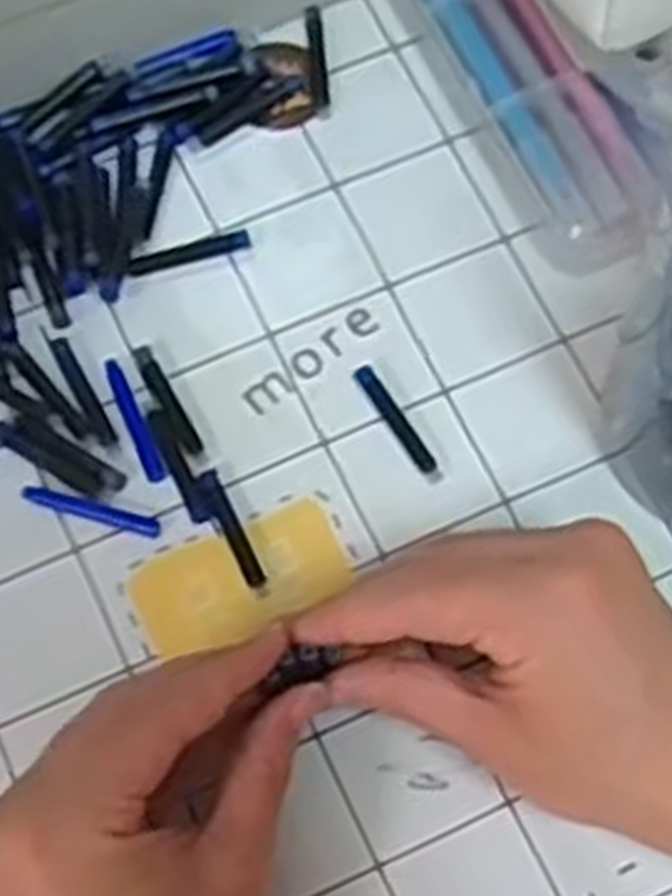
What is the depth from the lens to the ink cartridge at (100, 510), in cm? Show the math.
Opposite edges: (21, 493), (161, 532)
Physical size across the view ≈ 5.1 cm
Size in pixels = √((161 - 21)² + (532 - 493)²) = 145 px
Focal length ≈ 1400 px
Depth = focal length × physical size / size in pixels = 1400 × 5.1 / 145 = 49.2 cm
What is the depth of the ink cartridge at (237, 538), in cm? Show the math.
Opposite edges: (203, 472), (262, 593)
Physical size across the view ≈ 4.7 cm
Size in pixels = √((262 - 203)² + (593 - 472)²) = 135 px
Depth = focal length × physical size / size in pixels = 1400 × 4.7 / 135 = 48.7 cm
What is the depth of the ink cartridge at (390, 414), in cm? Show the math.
Opposite edges: (357, 368), (437, 478)
Physical size across the view ≈ 4.9 cm
Size in pixels = √((437 - 357)² + (478 - 368)²) = 136 px
Depth = focal length × physical size / size in pixels = 1400 × 4.9 / 136 = 50.4 cm
